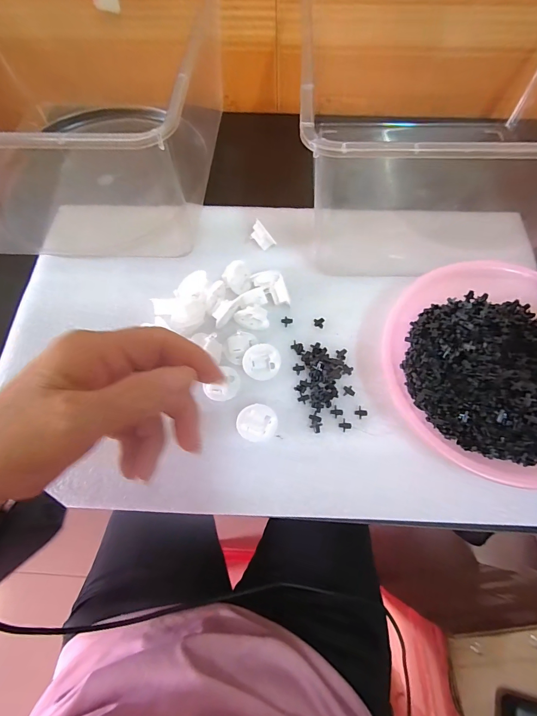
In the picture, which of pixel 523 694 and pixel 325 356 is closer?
pixel 325 356

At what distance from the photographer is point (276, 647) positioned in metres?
0.323

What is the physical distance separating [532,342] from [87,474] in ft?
1.273

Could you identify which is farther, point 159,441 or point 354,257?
point 354,257

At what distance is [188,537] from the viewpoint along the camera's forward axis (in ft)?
1.648

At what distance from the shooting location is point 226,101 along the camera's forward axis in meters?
0.504

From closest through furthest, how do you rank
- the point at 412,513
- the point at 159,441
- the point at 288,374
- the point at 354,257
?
1. the point at 159,441
2. the point at 412,513
3. the point at 288,374
4. the point at 354,257

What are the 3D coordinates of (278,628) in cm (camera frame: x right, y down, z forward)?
(1.0, 26.6, 34.4)

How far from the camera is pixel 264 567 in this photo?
475 mm

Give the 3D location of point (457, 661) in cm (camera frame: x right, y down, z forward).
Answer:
(24.8, 39.8, 45.3)

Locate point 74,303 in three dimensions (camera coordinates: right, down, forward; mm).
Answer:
(-191, -54, 362)

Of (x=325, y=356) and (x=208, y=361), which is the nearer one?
(x=208, y=361)

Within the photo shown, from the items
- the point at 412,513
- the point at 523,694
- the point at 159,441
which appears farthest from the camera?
the point at 523,694

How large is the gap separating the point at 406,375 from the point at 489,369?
2.48 inches

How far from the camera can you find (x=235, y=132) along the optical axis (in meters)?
0.472

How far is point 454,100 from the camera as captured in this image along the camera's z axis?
0.487 metres

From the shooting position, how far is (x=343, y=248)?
37.4 centimetres

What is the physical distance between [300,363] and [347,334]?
53 mm

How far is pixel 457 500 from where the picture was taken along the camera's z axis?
27.4 cm

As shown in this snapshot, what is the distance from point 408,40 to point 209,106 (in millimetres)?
252

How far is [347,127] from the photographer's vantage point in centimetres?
49.2

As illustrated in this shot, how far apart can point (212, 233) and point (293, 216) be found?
0.092 m

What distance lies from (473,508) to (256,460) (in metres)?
0.175
